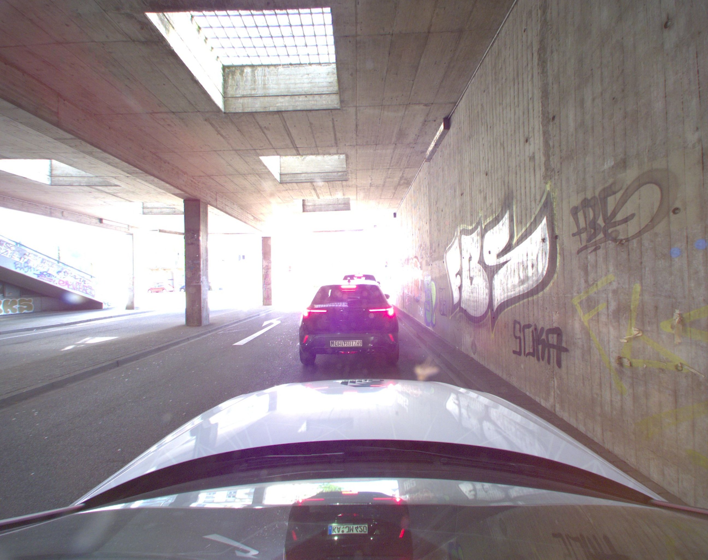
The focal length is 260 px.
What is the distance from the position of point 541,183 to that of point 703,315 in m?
1.84

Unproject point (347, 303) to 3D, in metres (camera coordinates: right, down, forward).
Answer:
(-0.19, 0.43, 4.55)

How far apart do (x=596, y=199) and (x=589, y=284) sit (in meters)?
0.72

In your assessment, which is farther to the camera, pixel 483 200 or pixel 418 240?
pixel 418 240

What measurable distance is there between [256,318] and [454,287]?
26.8 feet

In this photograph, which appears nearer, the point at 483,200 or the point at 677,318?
the point at 677,318

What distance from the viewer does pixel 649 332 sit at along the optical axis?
1888mm

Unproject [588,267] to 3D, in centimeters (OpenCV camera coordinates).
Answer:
(205, -9, 236)

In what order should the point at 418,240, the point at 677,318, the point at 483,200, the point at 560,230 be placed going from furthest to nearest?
1. the point at 418,240
2. the point at 483,200
3. the point at 560,230
4. the point at 677,318

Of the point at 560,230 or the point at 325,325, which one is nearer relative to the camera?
the point at 560,230

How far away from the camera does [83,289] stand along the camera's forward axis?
14539 millimetres

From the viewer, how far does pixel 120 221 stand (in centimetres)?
1416

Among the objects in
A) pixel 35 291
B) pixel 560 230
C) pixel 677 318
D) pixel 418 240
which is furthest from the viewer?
pixel 35 291

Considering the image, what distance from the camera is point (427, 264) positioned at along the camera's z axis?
773cm

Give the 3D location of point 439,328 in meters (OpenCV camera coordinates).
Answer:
(2.05, 1.26, 6.73)

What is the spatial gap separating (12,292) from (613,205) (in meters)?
21.8

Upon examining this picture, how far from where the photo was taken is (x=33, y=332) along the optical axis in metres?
9.28

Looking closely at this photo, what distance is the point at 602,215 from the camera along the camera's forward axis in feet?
7.24

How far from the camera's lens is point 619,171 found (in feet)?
6.75

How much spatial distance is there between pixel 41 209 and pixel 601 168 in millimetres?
17880

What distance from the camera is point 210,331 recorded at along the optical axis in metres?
7.93

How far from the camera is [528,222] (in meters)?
3.15

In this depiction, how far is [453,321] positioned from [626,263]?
3.82 m
